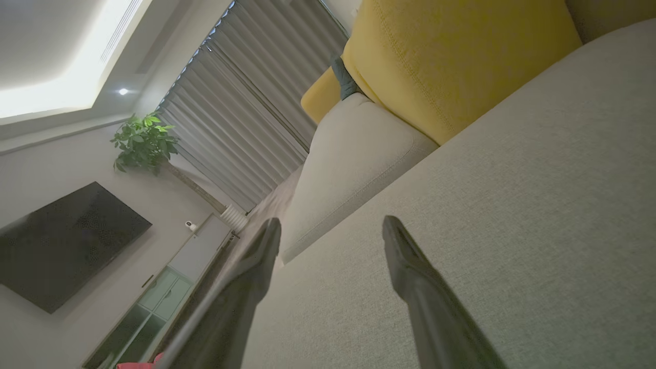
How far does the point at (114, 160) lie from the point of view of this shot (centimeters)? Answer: 303.1 cm
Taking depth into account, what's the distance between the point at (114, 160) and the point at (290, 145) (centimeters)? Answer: 226.0 cm
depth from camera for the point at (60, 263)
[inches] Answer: 77.0 in
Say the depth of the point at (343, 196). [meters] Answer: 0.697 m
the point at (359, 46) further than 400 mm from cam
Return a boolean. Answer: true
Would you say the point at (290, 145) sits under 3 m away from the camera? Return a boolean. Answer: false
